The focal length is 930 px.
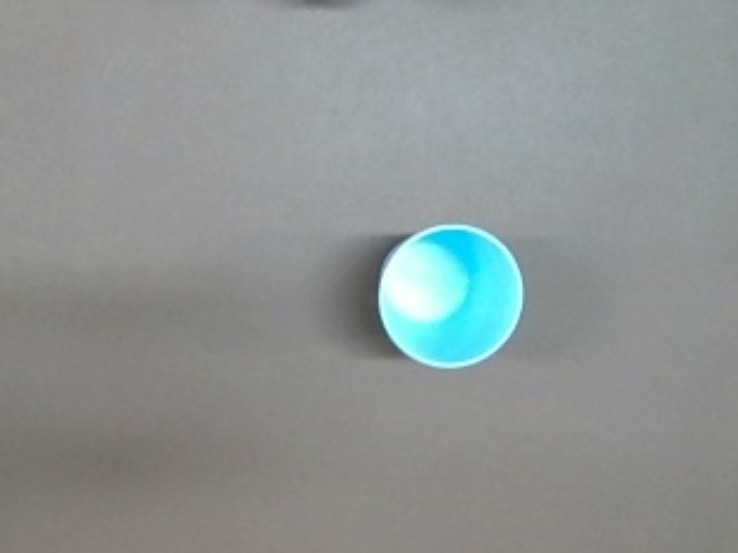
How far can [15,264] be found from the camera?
1.825 ft

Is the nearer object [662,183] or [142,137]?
[142,137]

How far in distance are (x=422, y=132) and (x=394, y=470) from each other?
0.696 feet

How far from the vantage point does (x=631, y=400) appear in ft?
1.99

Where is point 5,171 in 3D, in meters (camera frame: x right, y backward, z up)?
(-0.221, -0.550, 0.065)

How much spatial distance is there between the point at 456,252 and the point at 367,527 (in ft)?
0.61

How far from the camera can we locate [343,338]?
1.915 feet

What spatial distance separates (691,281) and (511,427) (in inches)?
5.58

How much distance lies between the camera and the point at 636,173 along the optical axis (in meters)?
0.59

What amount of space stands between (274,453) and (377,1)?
282 mm

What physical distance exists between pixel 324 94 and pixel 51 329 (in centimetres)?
22.1

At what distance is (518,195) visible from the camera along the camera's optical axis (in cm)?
58.6

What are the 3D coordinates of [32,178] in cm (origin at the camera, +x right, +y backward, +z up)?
(-20.5, -55.2, 6.0)

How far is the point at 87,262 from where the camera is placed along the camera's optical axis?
56.1cm

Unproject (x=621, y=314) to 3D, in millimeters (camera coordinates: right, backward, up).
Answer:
(155, -600, -25)

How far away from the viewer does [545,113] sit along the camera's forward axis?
582 mm

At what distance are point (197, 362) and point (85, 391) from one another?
0.244 ft

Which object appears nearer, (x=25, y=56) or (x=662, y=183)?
(x=25, y=56)

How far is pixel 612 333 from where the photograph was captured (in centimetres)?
60.1

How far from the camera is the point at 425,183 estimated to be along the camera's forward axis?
0.58 metres

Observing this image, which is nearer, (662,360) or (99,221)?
(99,221)
